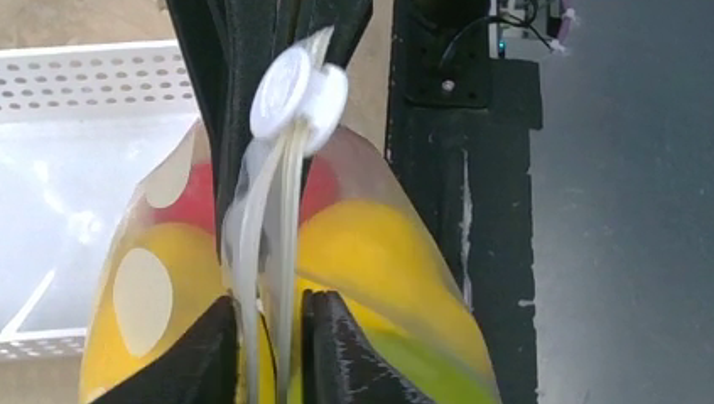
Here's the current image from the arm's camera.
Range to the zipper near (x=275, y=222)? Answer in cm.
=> 13.1 centimeters
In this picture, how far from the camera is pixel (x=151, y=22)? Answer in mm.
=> 614 millimeters
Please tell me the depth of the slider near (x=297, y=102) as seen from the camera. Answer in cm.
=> 12.1 centimeters
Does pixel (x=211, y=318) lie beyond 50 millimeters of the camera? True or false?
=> True
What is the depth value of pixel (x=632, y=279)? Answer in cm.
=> 54.0 centimeters
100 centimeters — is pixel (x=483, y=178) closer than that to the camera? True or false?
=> True
